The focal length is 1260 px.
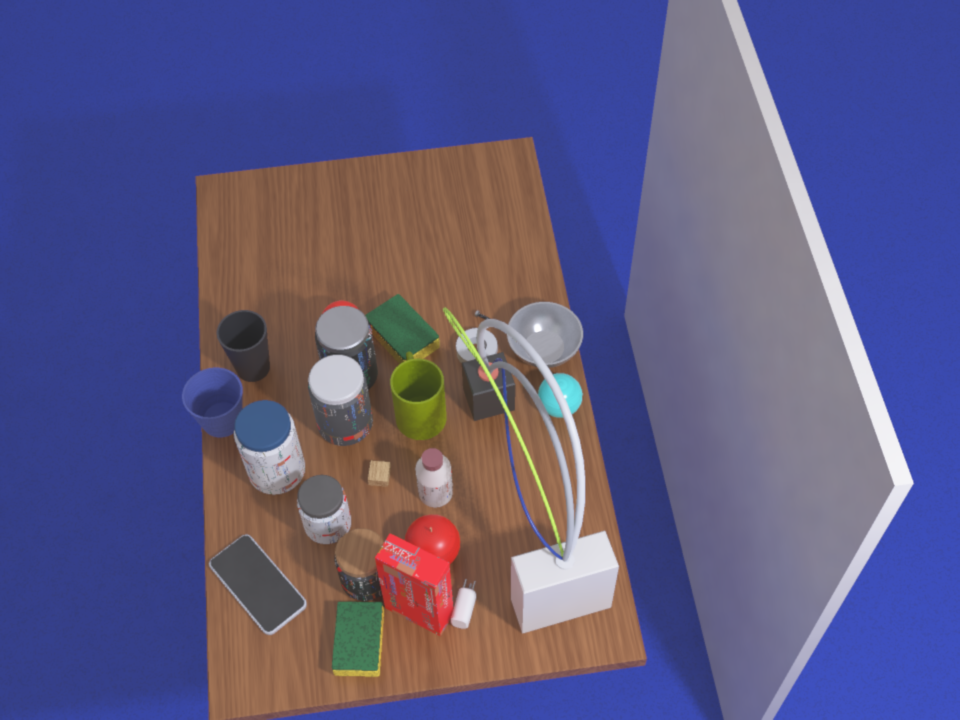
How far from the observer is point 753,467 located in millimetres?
1873

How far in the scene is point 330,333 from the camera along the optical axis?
1849 millimetres

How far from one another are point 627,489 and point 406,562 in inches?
39.91

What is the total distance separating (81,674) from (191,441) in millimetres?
515

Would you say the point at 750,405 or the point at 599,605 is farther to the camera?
the point at 750,405

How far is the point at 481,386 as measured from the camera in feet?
6.106

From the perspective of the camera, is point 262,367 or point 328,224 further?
point 328,224

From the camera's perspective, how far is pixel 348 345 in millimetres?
1837

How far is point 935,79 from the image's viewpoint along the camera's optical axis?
10.314ft

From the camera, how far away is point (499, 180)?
2179 millimetres

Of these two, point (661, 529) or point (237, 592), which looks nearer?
point (237, 592)

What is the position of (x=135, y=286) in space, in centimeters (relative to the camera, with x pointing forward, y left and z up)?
(283.8, 77.4, 16.5)

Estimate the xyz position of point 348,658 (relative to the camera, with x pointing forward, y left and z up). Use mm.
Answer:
(1692, 176, -400)

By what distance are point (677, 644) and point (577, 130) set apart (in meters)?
1.306

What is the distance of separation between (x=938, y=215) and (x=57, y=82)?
217.3 centimetres

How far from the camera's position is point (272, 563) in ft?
5.876

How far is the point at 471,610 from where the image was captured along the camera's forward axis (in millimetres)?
1734
